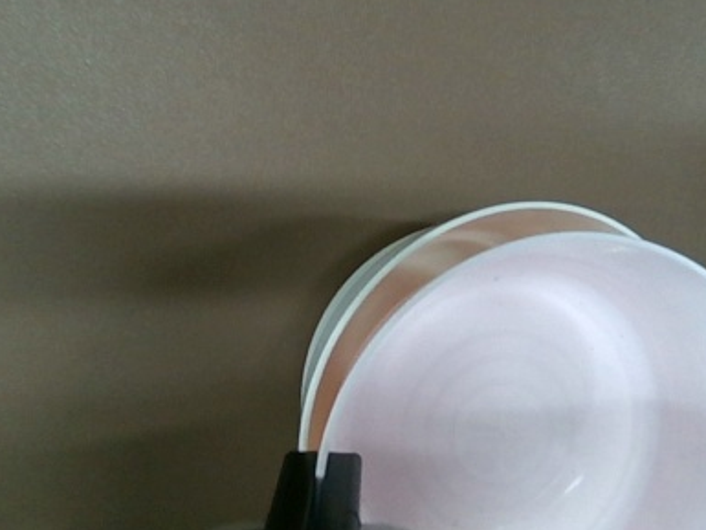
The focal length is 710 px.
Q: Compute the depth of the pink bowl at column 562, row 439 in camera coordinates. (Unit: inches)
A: Approximately 8in.
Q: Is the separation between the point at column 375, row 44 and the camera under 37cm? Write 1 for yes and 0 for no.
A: 1
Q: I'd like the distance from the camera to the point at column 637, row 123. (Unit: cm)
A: Maybe 24cm.
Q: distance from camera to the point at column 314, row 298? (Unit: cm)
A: 22cm from the camera.
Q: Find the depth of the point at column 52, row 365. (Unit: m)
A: Maybe 0.20m.
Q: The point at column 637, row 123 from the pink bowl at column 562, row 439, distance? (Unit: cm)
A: Estimated: 11cm.
